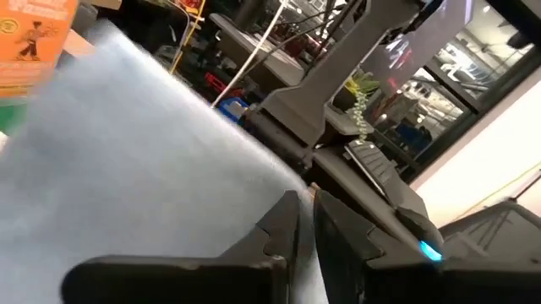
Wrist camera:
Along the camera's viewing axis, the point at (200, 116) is 0.12 meters out.
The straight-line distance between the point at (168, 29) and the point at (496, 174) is 3.00 meters.
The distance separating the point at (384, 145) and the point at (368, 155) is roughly 2.49 meters.
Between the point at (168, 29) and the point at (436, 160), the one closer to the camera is the point at (168, 29).
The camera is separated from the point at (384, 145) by 3.04 meters.
